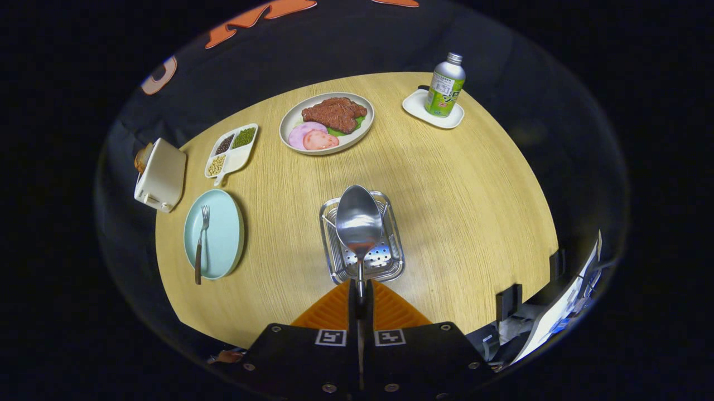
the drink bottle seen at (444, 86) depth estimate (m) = 0.255
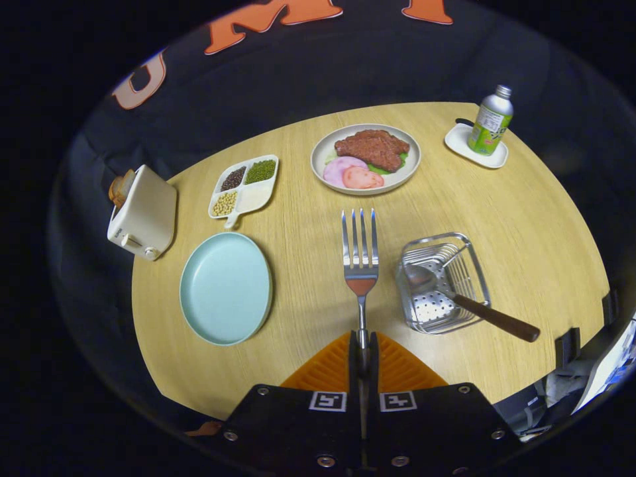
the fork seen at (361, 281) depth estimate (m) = 0.148
